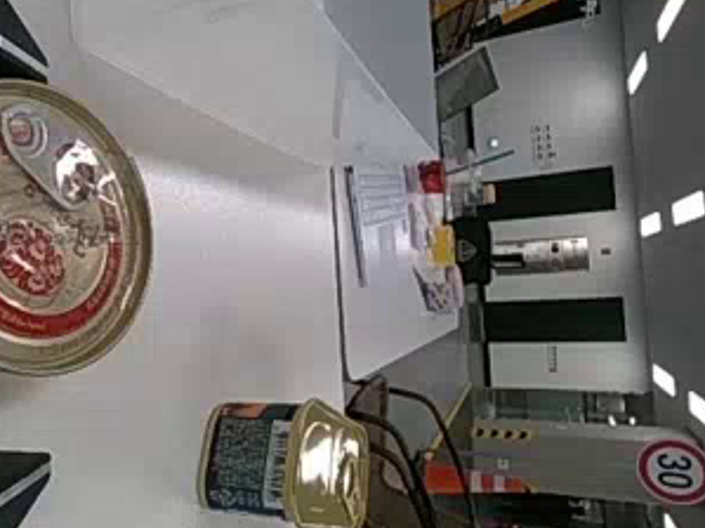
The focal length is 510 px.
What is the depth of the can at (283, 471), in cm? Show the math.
Real size: about 4.6 cm
Endpoints: (281, 517), (288, 407)
Apparent size = sqrt((288 - 281)^2 + (517 - 407)^2) = 110 px
Depth = focal length * real size / apparent size = 510 * 4.6 / 110 = 21.3 cm
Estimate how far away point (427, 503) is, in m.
1.333
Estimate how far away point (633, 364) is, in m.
6.297
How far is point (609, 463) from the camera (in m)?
3.679
